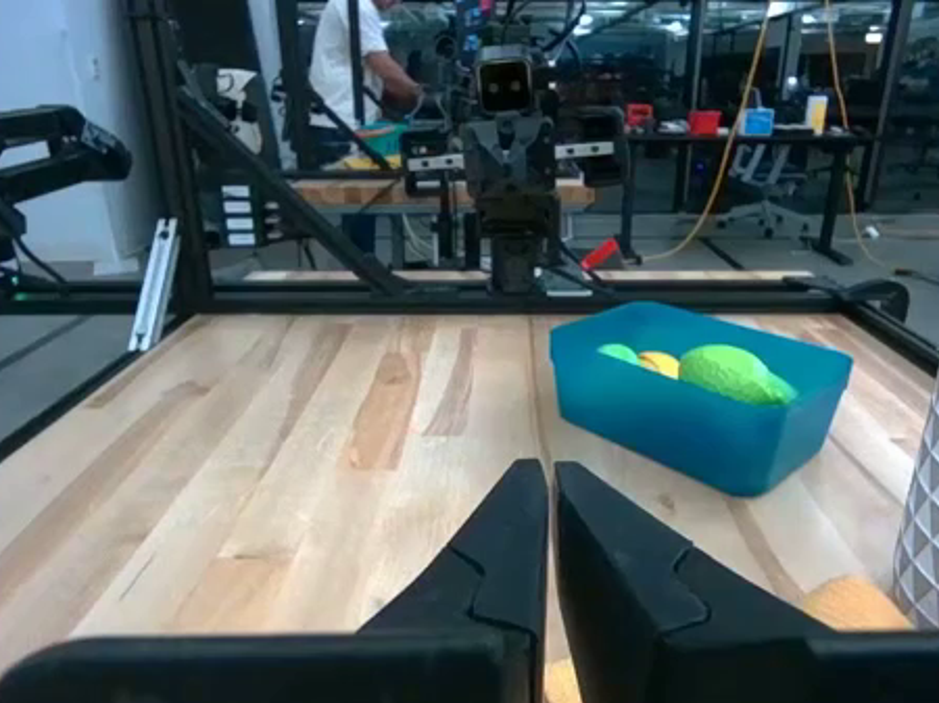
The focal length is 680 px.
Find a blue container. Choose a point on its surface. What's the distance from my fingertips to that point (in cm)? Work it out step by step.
Where the fingertips would meet: pixel (565, 490), depth ≈ 10.9 cm
Blue container: pixel (737, 445), depth ≈ 41.3 cm
Forward = object depth - fingertip depth = 41.3 - 10.9 = 30.4 cm
Right of the fingertips ≈ 13.5 cm
Down from the fingertips ≈ 2.5 cm
Total distance = √(forward² + right² + down²) = √(30.4² + 13.5² + 2.5²) = 33.4 cm
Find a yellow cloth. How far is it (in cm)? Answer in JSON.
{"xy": [848, 603], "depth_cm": 27.4}
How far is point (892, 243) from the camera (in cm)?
463.4
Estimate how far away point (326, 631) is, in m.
0.322
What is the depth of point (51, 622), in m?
0.326
